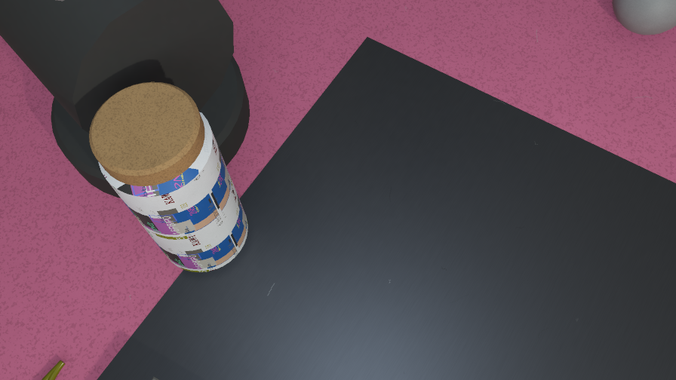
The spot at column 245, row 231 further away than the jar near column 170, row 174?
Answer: Yep
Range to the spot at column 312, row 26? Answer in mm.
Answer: 516
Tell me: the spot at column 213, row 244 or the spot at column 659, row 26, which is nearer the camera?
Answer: spot at column 213, row 244
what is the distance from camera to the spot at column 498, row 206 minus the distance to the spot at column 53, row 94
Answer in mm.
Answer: 86
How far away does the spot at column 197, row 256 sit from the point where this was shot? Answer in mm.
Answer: 391
